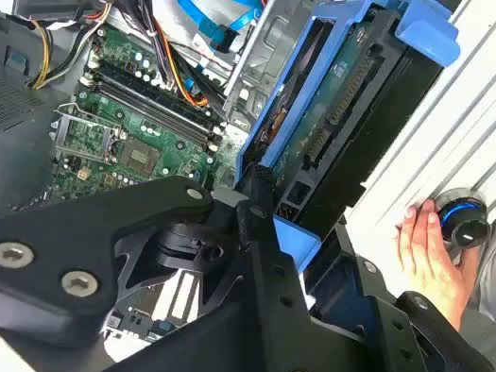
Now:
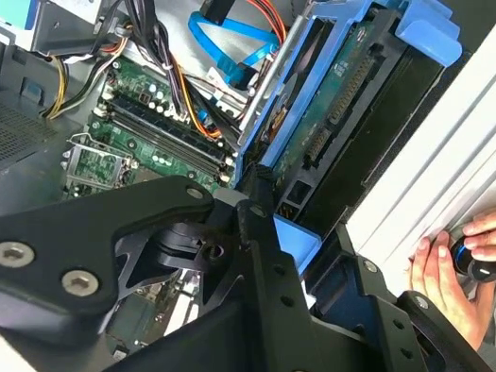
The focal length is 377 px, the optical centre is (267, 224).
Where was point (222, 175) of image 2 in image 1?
[210, 144]
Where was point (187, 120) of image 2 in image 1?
[174, 89]
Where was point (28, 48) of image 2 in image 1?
[9, 12]
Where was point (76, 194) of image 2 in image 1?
[65, 165]
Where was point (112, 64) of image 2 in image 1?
[97, 32]
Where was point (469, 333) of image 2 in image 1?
[454, 298]
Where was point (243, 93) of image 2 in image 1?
[226, 57]
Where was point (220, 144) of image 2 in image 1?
[208, 113]
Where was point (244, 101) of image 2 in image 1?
[229, 68]
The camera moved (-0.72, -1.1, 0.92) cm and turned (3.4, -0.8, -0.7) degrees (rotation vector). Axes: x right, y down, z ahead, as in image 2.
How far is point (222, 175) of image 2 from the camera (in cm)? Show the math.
Same point in image 1: (210, 144)
Lens distortion: small
With the camera's turn undone = (210, 144) rotated by (-3.4, 0.8, 0.7) degrees = (217, 167)
Disparity in y = 167 - 175 = -8 px, too small to triangulate
Depth by eye ≈ 42.0 cm
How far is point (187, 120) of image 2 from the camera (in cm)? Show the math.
Same point in image 1: (174, 89)
Lens distortion: small
With the camera's turn undone = (174, 89) rotated by (-3.4, 0.8, 0.7) degrees = (183, 113)
Disparity in y = 113 - 120 = -7 px, too small to triangulate
Depth by eye ≈ 40.0 cm
